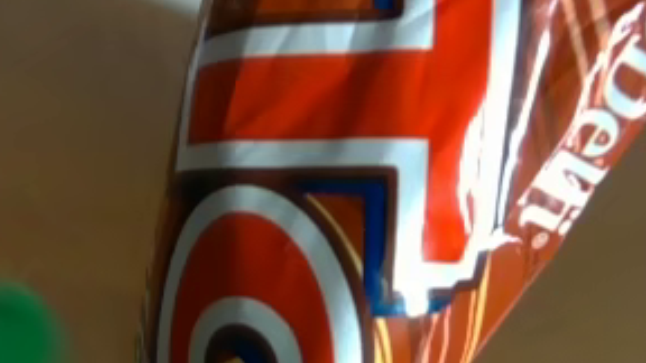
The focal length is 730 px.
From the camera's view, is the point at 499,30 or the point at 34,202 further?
the point at 34,202

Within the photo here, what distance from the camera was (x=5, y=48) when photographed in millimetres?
608

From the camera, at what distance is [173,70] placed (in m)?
0.818

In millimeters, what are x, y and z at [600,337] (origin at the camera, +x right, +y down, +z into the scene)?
(326, 187, 887)

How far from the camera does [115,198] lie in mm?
642

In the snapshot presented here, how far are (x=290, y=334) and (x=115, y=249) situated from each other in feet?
1.880

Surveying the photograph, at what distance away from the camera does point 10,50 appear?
60.9 centimetres

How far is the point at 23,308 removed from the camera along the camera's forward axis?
16.04 inches

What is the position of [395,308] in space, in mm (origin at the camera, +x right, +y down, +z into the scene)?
(7, 13, 74)

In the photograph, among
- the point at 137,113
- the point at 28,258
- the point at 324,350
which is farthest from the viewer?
the point at 137,113

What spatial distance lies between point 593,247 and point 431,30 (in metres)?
0.881

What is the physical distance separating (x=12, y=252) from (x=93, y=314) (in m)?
0.083

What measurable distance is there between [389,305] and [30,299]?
388 mm

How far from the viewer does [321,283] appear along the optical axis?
7.1 centimetres

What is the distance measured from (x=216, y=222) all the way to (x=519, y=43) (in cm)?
3.8

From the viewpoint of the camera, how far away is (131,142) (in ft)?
2.282

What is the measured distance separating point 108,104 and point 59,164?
11.1cm

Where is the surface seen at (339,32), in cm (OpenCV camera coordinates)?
(0.1, -1.5, 7.9)

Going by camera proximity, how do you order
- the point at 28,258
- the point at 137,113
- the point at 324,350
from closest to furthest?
1. the point at 324,350
2. the point at 28,258
3. the point at 137,113

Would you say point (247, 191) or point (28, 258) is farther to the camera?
point (28, 258)

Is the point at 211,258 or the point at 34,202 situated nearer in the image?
the point at 211,258

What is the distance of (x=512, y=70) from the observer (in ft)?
0.272

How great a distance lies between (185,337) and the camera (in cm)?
7.1
